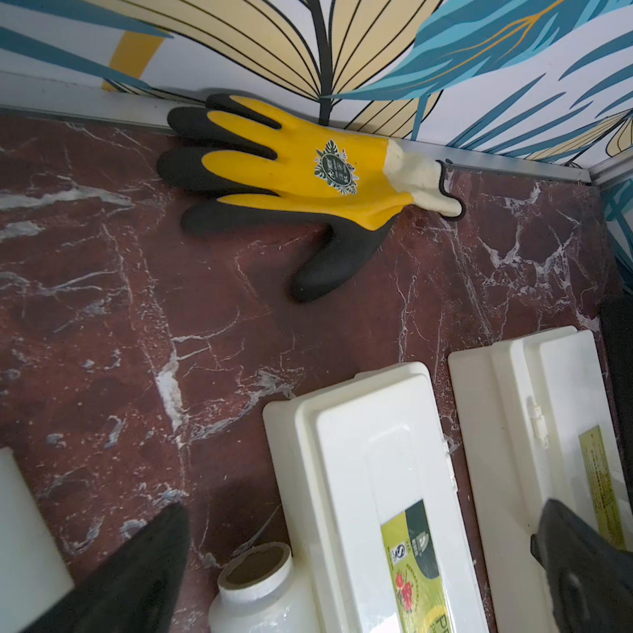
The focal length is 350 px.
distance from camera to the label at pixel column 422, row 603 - 18.2 cm
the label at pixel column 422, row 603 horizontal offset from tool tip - 3.1 cm to the right
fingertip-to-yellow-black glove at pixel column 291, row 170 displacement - 5.1 cm to the left, then 6.0 cm up, then 21.5 cm forward
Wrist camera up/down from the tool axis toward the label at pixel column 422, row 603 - down
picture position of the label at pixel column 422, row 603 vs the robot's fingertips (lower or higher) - lower
